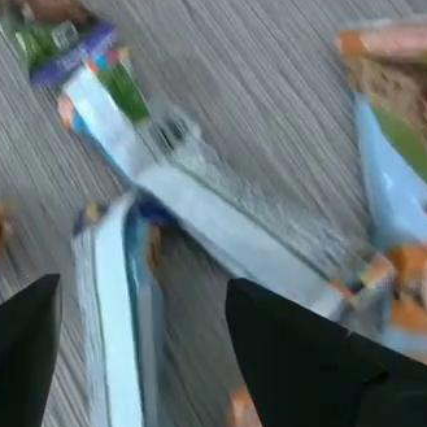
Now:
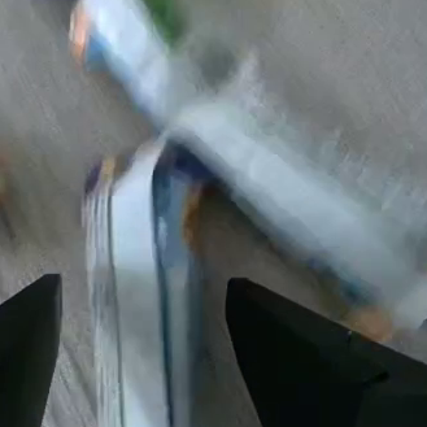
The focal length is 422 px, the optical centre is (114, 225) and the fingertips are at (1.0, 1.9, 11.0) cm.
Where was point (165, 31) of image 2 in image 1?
[129, 114]
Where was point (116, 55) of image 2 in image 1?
[93, 131]
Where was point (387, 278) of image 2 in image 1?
[301, 288]
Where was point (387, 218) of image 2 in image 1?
[296, 245]
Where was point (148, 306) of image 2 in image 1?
[125, 317]
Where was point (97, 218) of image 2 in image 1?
[84, 253]
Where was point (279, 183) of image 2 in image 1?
[216, 224]
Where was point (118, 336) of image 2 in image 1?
[103, 342]
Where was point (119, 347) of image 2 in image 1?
[104, 352]
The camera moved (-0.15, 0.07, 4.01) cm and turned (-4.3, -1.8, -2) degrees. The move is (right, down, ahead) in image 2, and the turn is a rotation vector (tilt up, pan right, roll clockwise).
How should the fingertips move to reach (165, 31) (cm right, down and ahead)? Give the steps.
Match in image 1: (129, 114)
Lens distortion: small
Corrected for the turn = (129, 114) rotated by (4.3, 1.8, 2) degrees = (147, 80)
Disparity in y = 80 - 31 = 49 px
Pixels from centre = 80 - 225 = -145 px
Depth = (focal length · move down - pixels from centre · move ahead) / disparity = (422 · 0.07 - (-145) · 4.01) / 49 = (29.54 - (-581.45)) / 49 = 610.99 / 49 = 12.5 cm
Right of the camera = (x - centre x) · depth / focal length = (165 - 114) · 12.5 / 422 = 1.5 cm
Down from the camera = (y - centre y) · depth / focal length = (31 - 225) · 12.5 / 422 = -5.7 cm
From the fingertips = (right, down, depth) - fingertips = (1.5, -5.7, 12.5) - (1.0, 1.9, 11.0) = (0.5, -7.6, 1.5) cm
Between the fingers? no
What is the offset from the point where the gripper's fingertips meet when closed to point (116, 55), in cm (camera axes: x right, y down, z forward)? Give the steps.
Match in image 1: (93, 131)
Lens distortion: small
Corrected for the turn = (93, 131) rotated by (4.3, 1.8, 2) degrees = (110, 97)
Disparity in y = 97 - 55 = 42 px
Pixels from centre = 97 - 225 = -128 px
Depth = (focal length · move down - pixels from centre · move ahead) / disparity = (422 · 0.07 - (-128) · 4.01) / 42 = (29.54 - (-513.28)) / 42 = 542.82 / 42 = 12.9 cm
Right of the camera = (x - centre x) · depth / focal length = (116 - 114) · 12.9 / 422 = 0.1 cm
Down from the camera = (y - centre y) · depth / focal length = (55 - 225) · 12.9 / 422 = -5.2 cm
From the fingertips = (right, down, depth) - fingertips = (0.1, -5.2, 12.9) - (1.0, 1.9, 11.0) = (-0.9, -7.1, 1.9) cm
Between the fingers? no
